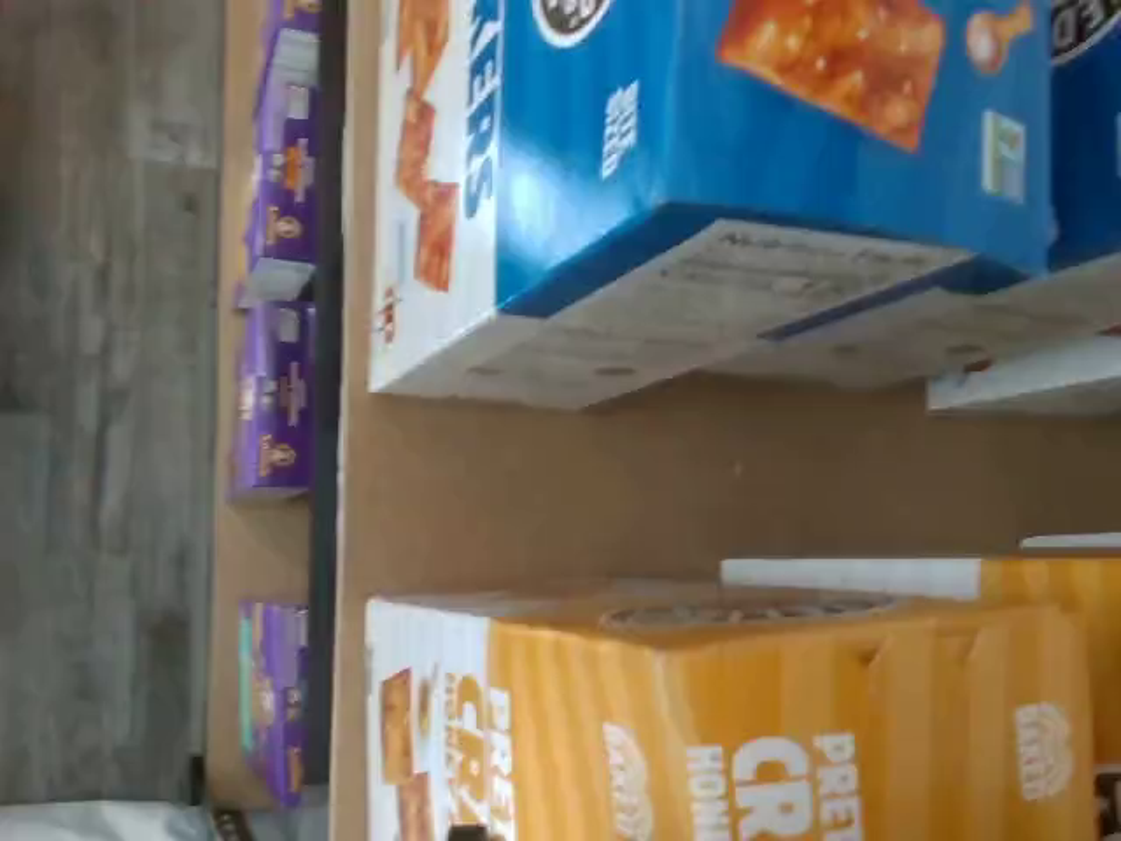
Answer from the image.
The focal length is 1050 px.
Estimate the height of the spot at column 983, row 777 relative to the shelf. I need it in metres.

0.220 meters

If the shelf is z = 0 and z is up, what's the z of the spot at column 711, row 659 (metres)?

0.216 meters

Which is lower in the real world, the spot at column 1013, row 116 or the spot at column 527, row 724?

the spot at column 527, row 724

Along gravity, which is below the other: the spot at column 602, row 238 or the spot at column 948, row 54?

the spot at column 602, row 238

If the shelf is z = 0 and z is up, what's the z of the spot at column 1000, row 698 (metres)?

0.220 meters

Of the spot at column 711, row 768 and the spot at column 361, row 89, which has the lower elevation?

the spot at column 361, row 89

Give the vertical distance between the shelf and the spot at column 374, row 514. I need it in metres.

0.000 meters

